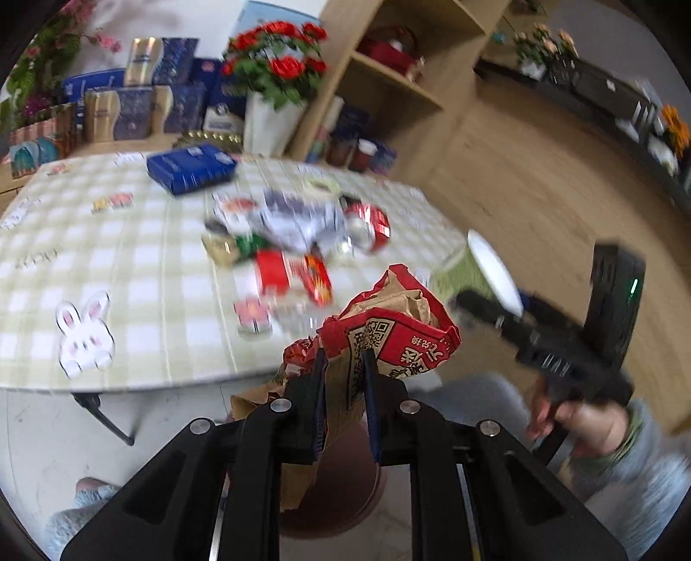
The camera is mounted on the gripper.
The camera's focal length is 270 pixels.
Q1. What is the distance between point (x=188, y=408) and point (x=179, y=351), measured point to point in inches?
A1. approx. 20 inches

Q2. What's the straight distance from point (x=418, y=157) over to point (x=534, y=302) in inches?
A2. approx. 33 inches

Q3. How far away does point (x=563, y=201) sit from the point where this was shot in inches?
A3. approx. 22 inches

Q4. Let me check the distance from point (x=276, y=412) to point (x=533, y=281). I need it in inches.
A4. approx. 34 inches

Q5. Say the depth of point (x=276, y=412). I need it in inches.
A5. approx. 3 inches

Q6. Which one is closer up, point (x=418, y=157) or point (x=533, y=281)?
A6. point (x=533, y=281)

